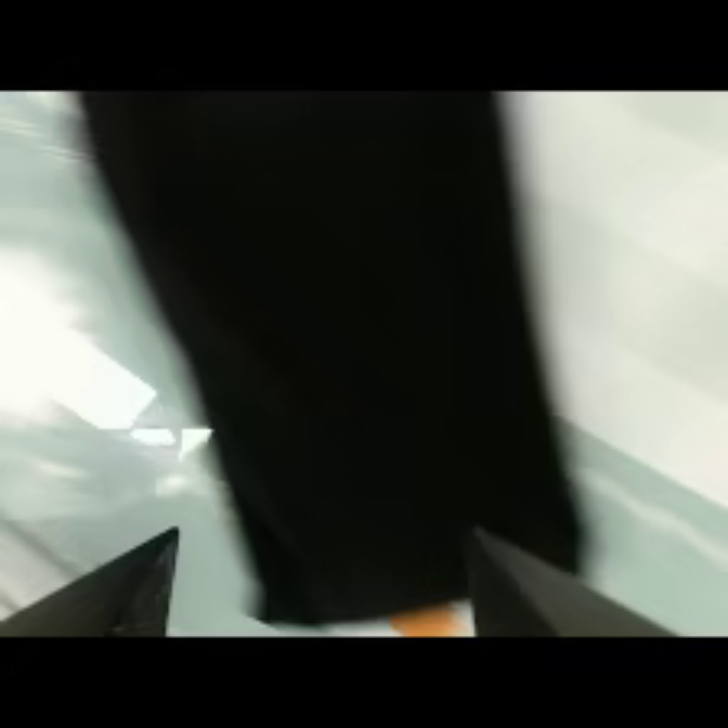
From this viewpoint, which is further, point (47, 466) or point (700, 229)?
point (47, 466)

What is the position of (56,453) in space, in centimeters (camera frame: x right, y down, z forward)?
(-17.1, 3.2, 49.1)

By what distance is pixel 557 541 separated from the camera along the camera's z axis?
36.0 centimetres

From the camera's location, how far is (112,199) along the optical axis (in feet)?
1.324

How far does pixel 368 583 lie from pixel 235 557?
92 mm

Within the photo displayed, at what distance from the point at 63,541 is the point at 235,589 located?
13.6 centimetres

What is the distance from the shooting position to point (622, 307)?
1.027 feet

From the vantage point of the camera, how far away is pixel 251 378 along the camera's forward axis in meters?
0.397

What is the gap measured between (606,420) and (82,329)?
0.975 ft

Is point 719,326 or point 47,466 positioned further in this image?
point 47,466

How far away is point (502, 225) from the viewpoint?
32.0 centimetres

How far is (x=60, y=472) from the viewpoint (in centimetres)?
49.6

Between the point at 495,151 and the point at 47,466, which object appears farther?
the point at 47,466

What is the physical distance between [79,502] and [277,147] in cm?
27.4

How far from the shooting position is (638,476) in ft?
1.106

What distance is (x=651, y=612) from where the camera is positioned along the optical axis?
1.172 ft

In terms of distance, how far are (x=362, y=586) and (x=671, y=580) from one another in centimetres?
15.3

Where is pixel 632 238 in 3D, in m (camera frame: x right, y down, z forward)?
(0.128, -0.067, 0.302)

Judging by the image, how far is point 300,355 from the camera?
37.9 centimetres

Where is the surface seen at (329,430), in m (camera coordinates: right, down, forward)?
(0.007, 0.013, 0.384)

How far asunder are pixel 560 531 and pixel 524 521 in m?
0.017
